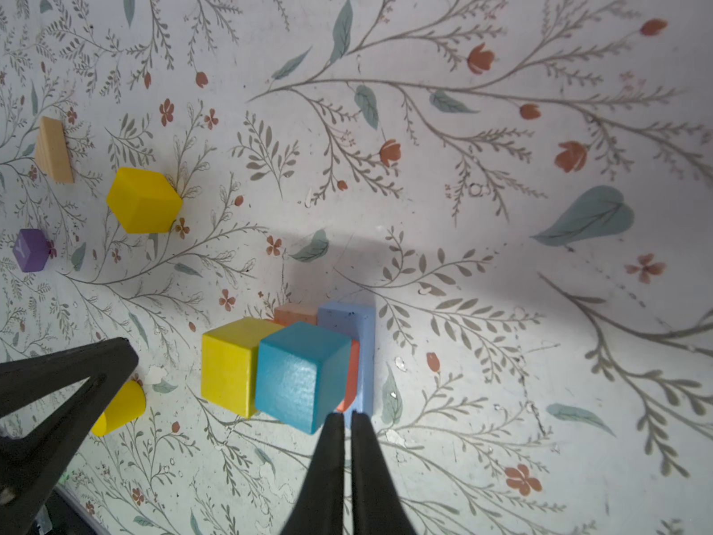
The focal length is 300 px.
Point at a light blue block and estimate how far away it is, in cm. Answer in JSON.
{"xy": [305, 355], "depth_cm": 11.7}
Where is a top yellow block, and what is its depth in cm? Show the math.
Position in the image: (144, 201)
Edges: (131, 233), (155, 172)
Size in the image = sqrt((155 - 131)**2 + (233 - 172)**2) = 66 px
Real size ~ 4.3 cm
Distance from the camera = focal length * real size / size in the image = 300 * 4.3 / 66 = 19.5 cm
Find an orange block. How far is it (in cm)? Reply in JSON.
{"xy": [355, 344], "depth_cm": 14.8}
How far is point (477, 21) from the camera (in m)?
0.13
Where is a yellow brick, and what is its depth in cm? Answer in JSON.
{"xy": [231, 344], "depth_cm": 12.8}
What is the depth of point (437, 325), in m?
0.15
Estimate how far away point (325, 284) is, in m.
0.17
